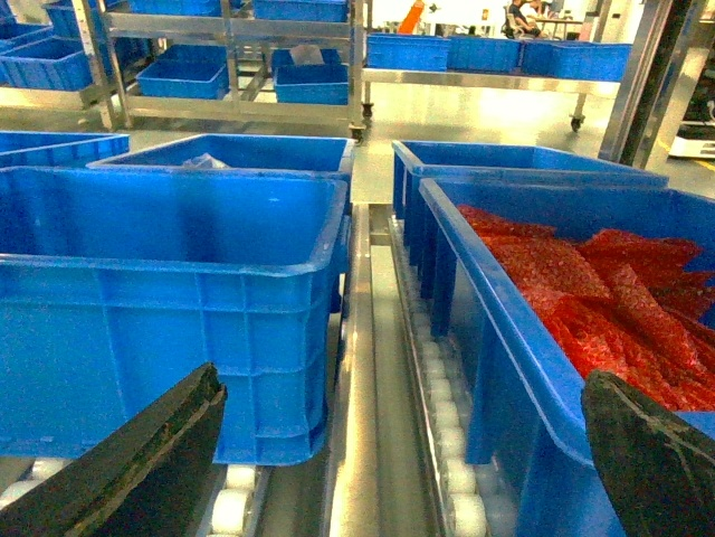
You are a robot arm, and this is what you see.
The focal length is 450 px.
[request] Find the depth of the rollers at 447,415.
(A) 41.2 centimetres (B) 8.5 centimetres (C) 18.7 centimetres
[reply] A
[request] does the spot at 428,300 exceed 90 centimetres in distance from the camera
(A) No (B) Yes
[reply] A
[request] Taking 20 centimetres as the threshold, is the box at 169,303 beyond it from the camera?
(A) No (B) Yes
[reply] B
[request] Depth of the spot at 92,319 from the viewer?
(A) 16.1 centimetres (B) 28.8 centimetres
[reply] B
[request] Need depth of the spot at 256,394 from the camera.
(A) 31.6 centimetres (B) 46.9 centimetres
[reply] A
